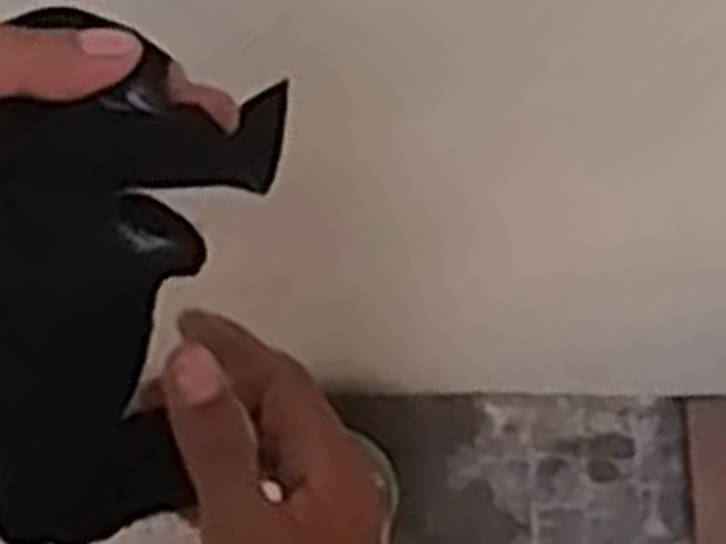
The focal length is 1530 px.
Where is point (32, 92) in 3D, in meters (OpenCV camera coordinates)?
(-0.087, -0.047, 0.404)

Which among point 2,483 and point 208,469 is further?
point 2,483

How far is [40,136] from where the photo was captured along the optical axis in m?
0.430

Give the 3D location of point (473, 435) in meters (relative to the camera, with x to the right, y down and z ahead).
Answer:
(0.121, 0.178, 1.678)

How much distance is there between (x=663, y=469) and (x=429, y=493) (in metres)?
0.262

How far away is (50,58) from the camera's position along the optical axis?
403 millimetres

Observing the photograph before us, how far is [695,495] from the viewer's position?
1692mm

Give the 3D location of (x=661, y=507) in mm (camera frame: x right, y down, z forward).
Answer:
(325, 257, 1680)

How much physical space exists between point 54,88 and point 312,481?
0.142 metres

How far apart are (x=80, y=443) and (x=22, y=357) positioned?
0.037 metres

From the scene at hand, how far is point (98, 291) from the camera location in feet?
1.522

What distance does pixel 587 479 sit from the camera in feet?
5.534

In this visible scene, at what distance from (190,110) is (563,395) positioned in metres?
1.313

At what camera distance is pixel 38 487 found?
49.0 cm

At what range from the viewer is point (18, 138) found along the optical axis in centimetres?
42.7

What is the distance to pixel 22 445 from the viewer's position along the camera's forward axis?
1.581 feet

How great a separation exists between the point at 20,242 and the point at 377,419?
119.7 centimetres

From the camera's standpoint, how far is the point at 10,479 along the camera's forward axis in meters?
0.488

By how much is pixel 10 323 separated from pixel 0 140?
0.207ft
